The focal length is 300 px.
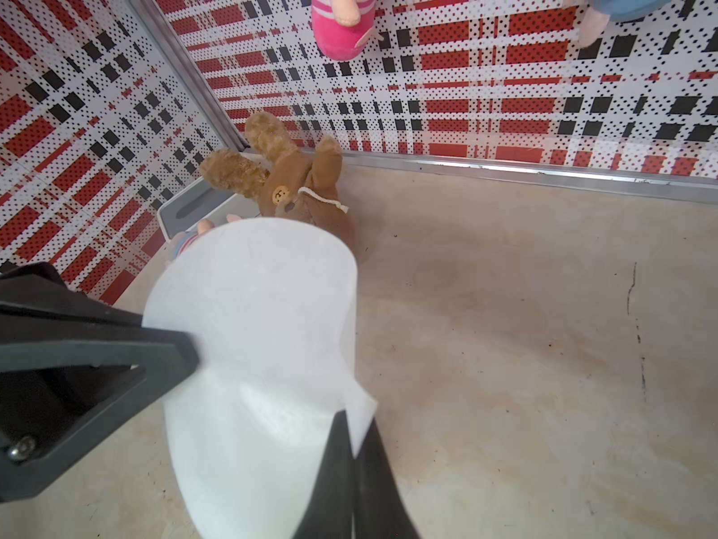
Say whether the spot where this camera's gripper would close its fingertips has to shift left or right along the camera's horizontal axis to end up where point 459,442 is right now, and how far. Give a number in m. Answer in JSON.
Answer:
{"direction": "right", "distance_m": 0.103}

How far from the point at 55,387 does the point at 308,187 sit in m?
0.355

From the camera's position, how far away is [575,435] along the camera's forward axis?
0.289 meters

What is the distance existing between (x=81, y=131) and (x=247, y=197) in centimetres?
31.2

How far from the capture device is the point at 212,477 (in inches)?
4.45

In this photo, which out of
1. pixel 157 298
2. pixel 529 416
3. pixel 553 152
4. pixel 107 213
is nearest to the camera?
pixel 157 298

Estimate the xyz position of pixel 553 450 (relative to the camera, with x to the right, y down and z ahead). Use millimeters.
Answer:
(180, 156, 287)

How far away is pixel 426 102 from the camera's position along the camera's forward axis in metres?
0.501

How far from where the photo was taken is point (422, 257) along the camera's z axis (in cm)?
43.8

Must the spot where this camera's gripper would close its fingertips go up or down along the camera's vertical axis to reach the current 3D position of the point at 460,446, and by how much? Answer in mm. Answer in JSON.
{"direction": "down", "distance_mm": 115}

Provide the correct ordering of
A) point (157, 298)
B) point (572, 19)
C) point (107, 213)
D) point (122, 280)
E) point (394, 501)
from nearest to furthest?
point (394, 501) → point (157, 298) → point (572, 19) → point (107, 213) → point (122, 280)

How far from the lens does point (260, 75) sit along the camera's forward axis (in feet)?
1.925

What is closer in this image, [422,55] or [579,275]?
[579,275]

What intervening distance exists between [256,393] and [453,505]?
26.5cm

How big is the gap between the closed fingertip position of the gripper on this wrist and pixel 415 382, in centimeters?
27.1

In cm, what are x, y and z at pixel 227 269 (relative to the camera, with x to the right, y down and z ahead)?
(-4.8, 0.0, 10.8)

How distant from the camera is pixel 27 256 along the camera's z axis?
0.489m

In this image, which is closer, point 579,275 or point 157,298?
point 157,298

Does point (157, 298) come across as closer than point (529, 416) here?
Yes

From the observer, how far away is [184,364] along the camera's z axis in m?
0.112

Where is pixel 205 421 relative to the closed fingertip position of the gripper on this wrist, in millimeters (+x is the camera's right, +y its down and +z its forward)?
(-58, 6, 21)

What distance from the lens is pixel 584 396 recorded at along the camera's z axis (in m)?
0.303

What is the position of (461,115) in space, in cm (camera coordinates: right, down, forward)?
(16.7, -23.6, 49.7)

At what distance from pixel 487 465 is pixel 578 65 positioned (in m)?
0.445

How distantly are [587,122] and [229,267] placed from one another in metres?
0.522

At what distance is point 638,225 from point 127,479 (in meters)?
0.705

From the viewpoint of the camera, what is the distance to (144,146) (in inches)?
23.68
